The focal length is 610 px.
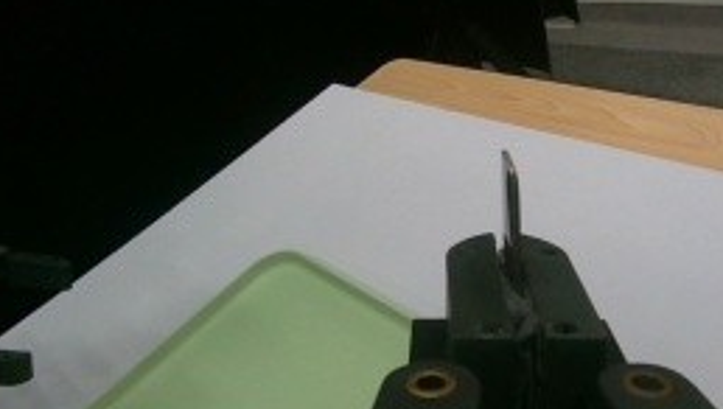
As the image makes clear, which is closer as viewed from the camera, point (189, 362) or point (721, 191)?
point (721, 191)

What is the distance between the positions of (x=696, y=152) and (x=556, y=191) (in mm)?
124

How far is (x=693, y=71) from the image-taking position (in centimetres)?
157.6

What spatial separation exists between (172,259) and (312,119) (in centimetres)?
22.6

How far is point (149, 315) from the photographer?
0.567 meters

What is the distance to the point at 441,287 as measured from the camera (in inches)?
17.65

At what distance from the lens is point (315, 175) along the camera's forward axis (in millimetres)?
636

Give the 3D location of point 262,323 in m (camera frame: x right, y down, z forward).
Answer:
(-0.077, 0.096, 0.496)

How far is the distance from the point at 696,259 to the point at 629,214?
0.214ft

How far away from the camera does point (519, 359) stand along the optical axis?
77 millimetres

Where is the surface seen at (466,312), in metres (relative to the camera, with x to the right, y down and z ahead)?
(0.015, 0.015, 0.084)

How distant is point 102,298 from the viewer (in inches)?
24.26

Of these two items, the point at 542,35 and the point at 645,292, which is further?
the point at 542,35

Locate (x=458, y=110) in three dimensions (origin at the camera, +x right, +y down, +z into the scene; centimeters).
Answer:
(10.7, -10.2, 66.5)

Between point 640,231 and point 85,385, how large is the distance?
0.459 meters

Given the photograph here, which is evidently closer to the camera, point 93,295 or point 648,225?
point 648,225

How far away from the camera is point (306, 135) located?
2.315ft

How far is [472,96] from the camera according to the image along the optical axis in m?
0.677

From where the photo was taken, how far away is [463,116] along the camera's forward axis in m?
0.613

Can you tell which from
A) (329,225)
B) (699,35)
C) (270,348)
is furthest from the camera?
(699,35)

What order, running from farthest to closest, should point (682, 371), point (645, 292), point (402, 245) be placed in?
1. point (402, 245)
2. point (645, 292)
3. point (682, 371)

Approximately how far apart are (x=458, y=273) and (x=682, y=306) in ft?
1.034

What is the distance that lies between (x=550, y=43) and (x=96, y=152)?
4.724ft
